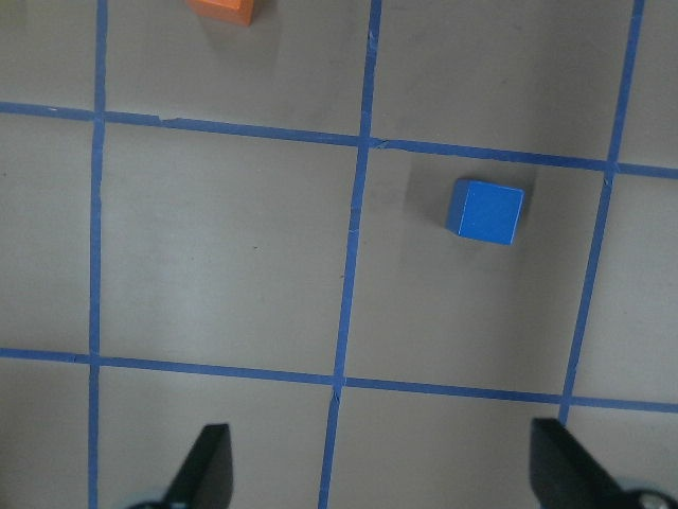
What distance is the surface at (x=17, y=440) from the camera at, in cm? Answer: 50.8
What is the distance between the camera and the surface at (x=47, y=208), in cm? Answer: 46.6
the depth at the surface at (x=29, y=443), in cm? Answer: 50.8
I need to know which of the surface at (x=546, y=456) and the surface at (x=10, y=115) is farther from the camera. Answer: surface at (x=10, y=115)
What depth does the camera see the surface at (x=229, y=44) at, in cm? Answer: 44.4
